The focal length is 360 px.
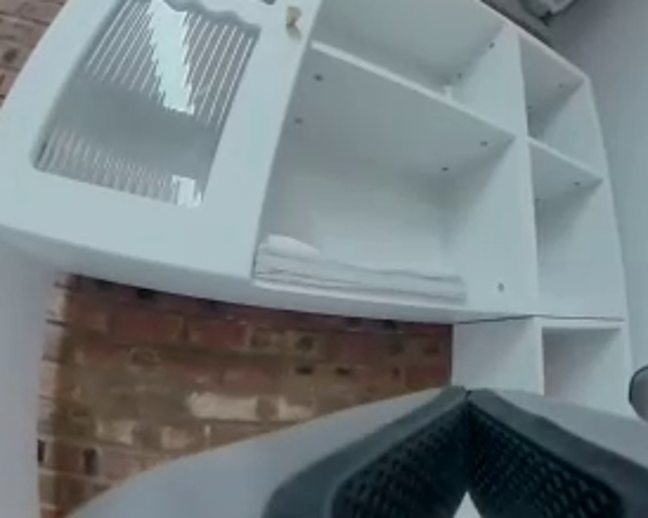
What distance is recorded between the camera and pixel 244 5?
0.416 metres

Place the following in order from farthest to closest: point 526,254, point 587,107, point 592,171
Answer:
point 587,107
point 592,171
point 526,254

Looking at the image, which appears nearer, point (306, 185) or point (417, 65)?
point (306, 185)

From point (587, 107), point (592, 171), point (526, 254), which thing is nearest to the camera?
point (526, 254)

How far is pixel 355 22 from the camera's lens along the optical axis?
71.5cm

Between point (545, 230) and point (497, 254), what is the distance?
329mm

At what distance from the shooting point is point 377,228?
0.707 metres

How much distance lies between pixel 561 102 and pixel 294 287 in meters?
0.876

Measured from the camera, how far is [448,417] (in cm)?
9.5

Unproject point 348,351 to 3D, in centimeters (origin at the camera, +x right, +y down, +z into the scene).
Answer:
(4.3, 18.1, 71.6)

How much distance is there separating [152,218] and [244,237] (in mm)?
89

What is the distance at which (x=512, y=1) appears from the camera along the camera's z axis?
1158mm

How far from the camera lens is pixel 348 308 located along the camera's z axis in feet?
1.698

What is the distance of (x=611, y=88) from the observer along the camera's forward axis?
0.894 metres

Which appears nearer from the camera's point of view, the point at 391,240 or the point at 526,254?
the point at 526,254

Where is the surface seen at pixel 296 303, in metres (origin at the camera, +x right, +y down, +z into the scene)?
(-0.037, 0.061, 0.510)

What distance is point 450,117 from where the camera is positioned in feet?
1.771

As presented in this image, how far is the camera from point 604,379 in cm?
57.2

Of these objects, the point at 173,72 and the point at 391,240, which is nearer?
the point at 173,72

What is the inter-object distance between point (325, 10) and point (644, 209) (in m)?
1.033

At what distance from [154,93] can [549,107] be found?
935 mm

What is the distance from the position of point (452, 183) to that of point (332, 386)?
48.8cm

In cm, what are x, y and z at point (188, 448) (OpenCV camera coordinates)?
(-24.6, 31.7, 61.5)
